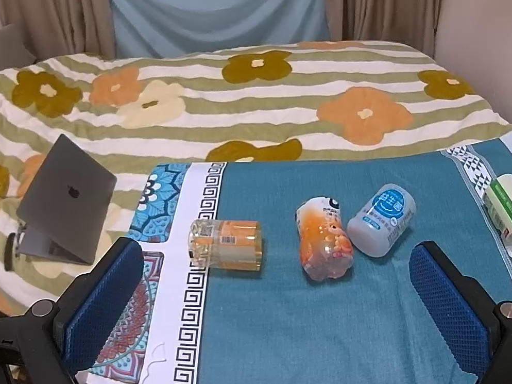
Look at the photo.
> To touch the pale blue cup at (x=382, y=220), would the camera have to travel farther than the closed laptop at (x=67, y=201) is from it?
no
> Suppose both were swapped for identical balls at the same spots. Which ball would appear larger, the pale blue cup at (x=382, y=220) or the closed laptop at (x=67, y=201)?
the pale blue cup
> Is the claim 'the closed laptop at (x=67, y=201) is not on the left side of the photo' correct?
no
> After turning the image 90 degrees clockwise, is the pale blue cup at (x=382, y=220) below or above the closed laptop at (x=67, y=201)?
below
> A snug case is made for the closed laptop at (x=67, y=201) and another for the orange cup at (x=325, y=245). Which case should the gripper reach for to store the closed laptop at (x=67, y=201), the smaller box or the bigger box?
the bigger box
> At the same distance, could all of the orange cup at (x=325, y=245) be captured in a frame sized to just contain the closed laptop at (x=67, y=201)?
yes
